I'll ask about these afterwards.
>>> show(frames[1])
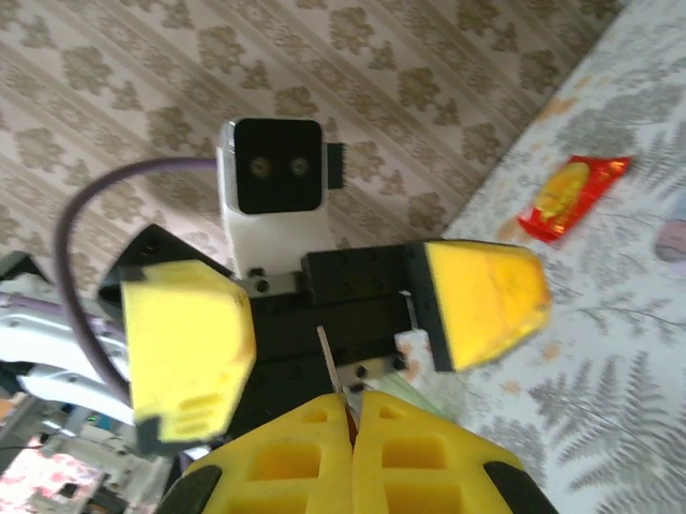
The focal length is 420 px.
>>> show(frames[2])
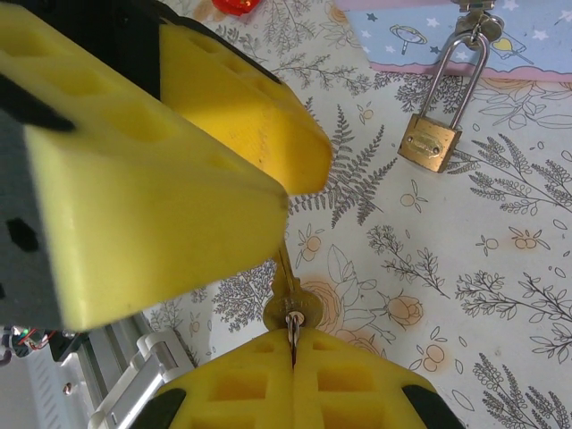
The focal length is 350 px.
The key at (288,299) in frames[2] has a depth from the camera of ninety-three millimetres.
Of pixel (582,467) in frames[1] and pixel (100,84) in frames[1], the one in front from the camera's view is pixel (582,467) in frames[1].
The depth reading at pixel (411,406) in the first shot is eighty-two millimetres.
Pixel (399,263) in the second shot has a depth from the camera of two hundred three millimetres.
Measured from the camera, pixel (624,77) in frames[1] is four hundred seventy-six millimetres away.
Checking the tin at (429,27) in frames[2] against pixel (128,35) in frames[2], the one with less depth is pixel (128,35) in frames[2].
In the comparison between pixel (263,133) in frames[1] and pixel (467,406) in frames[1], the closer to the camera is pixel (263,133) in frames[1].
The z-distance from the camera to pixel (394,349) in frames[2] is one hundred eighty-nine millimetres.
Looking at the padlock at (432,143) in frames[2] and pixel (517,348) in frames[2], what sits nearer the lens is pixel (517,348) in frames[2].
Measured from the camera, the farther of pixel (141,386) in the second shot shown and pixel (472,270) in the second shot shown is pixel (141,386) in the second shot shown.
